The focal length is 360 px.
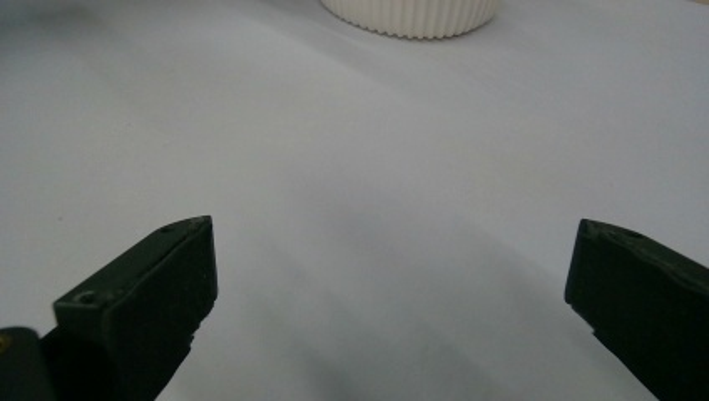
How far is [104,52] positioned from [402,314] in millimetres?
273

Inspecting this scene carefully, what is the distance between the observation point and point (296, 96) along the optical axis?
0.708ft

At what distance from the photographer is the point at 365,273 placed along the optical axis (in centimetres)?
14.3

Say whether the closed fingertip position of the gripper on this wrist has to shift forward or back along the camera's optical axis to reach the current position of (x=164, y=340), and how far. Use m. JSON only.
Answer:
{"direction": "back", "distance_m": 0.045}

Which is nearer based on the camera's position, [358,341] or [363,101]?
[358,341]

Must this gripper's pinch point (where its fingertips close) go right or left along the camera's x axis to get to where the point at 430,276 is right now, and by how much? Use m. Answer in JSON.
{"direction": "right", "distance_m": 0.021}

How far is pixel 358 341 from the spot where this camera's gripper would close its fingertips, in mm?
46

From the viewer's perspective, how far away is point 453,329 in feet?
0.419

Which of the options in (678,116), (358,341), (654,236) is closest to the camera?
(358,341)

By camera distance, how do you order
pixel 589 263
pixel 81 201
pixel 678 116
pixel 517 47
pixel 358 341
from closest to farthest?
pixel 589 263 < pixel 358 341 < pixel 81 201 < pixel 678 116 < pixel 517 47

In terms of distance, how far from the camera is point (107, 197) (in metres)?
0.171

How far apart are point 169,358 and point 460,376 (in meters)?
0.090

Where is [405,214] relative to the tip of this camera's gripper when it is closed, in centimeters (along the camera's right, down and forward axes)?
(1.4, 0.0, 4.7)

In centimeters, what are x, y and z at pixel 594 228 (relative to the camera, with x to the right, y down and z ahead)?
(5.3, 0.6, 7.9)

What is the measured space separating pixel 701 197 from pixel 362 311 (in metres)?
0.161

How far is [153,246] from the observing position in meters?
0.073

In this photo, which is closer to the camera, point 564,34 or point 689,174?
point 689,174

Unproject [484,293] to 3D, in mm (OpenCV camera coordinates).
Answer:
(49, 35, 136)

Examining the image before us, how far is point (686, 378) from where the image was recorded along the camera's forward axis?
6.2 centimetres

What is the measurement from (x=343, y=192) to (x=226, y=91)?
0.363 ft

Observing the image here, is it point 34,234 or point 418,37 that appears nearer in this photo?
point 34,234

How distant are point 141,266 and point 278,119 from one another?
0.490 ft

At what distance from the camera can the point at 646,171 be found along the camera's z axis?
0.173 metres

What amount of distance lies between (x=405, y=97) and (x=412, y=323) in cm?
13.3

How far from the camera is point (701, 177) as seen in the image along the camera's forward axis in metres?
0.169

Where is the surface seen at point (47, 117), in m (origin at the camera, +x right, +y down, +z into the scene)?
(-0.179, -0.048, 0.210)

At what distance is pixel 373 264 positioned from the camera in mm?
145
